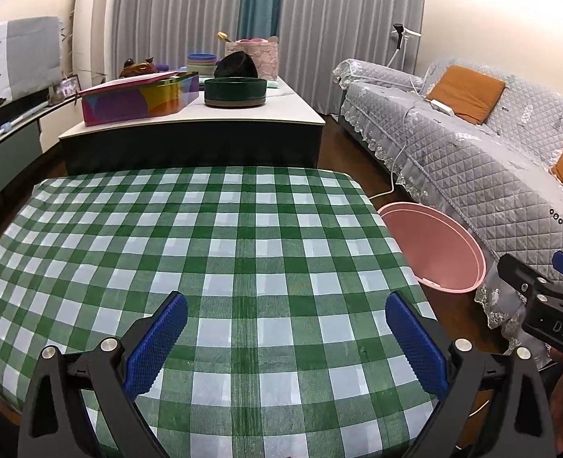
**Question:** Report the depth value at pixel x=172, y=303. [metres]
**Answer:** ~0.097 metres

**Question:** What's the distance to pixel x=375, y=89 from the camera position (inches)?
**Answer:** ~50.3 inches

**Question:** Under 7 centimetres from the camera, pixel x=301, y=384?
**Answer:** no

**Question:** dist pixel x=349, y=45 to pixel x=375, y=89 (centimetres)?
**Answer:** ~93.9 centimetres

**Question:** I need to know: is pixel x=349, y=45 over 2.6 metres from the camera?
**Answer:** no

